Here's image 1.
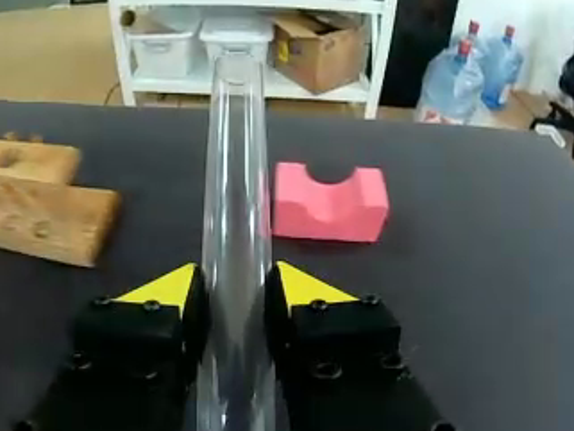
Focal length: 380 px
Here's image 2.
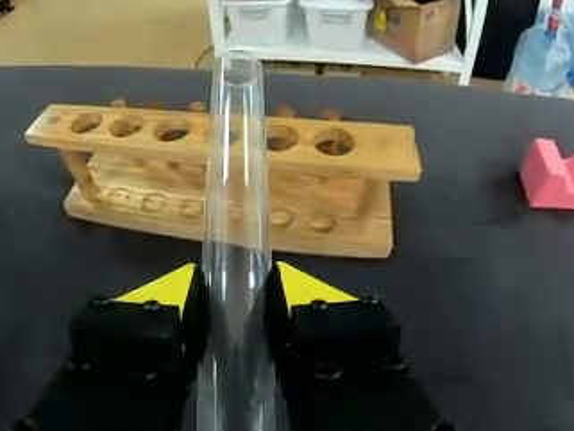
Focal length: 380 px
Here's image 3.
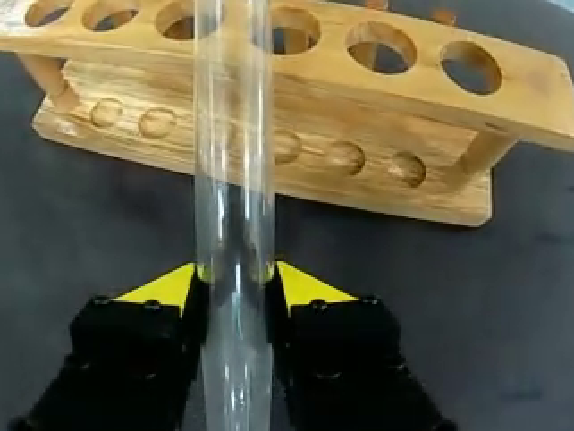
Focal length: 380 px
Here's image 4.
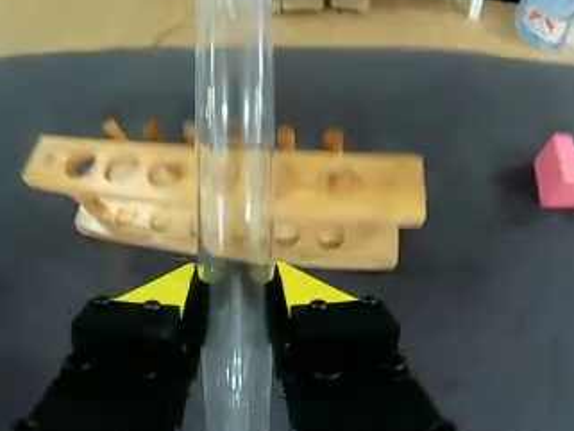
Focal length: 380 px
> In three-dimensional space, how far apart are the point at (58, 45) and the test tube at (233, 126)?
211.7 cm.
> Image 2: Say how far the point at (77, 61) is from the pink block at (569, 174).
235.6 cm.
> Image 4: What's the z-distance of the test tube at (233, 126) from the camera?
9.3 cm.
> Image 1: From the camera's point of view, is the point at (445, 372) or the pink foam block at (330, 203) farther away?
The pink foam block at (330, 203).
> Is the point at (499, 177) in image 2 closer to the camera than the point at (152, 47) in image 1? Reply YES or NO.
YES.
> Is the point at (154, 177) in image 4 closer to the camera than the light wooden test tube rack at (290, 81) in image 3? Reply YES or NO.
NO.
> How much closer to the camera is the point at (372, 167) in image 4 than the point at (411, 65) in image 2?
128.0 cm.
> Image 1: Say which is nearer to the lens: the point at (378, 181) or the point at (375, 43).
The point at (378, 181).
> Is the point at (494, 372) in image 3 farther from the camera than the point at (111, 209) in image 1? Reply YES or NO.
NO.
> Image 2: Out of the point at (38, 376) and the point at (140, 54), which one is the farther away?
The point at (140, 54).
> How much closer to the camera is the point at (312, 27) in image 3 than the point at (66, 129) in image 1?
24.3 cm.
